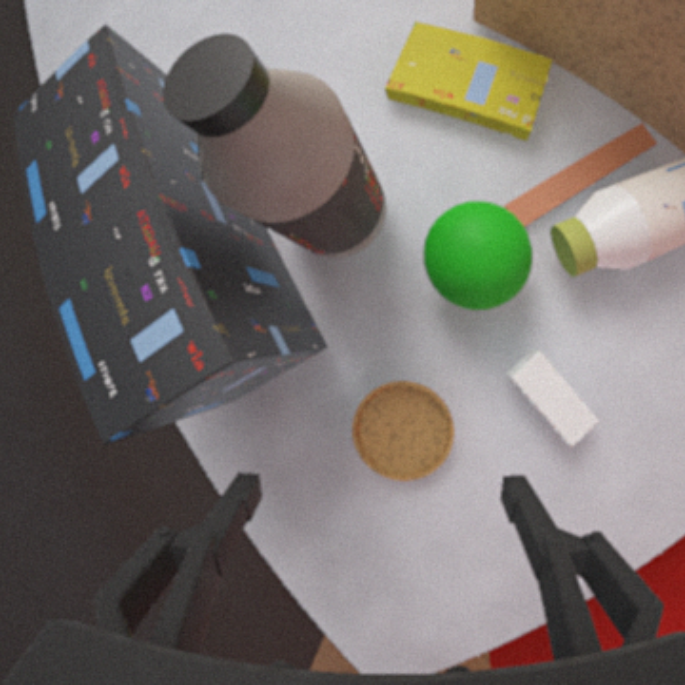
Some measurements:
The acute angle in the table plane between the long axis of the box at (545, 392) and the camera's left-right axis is 47 degrees.
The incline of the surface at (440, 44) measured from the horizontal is 0 degrees.
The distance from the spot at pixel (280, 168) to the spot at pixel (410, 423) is 0.165 m.
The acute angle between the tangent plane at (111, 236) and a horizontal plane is 0 degrees.
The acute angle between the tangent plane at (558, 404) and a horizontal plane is 0 degrees.
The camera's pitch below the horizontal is 76 degrees.
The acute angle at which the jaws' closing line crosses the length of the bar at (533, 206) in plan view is 33 degrees.
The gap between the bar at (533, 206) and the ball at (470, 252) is 0.013 m.
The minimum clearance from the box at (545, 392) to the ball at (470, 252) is 0.032 m.
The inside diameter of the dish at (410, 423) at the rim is 0.054 m.
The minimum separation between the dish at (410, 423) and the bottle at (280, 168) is 0.077 m.
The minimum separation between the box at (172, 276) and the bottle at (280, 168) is 0.014 m.
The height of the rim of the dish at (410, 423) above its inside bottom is 0.008 m.
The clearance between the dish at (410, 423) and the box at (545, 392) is 0.038 m.
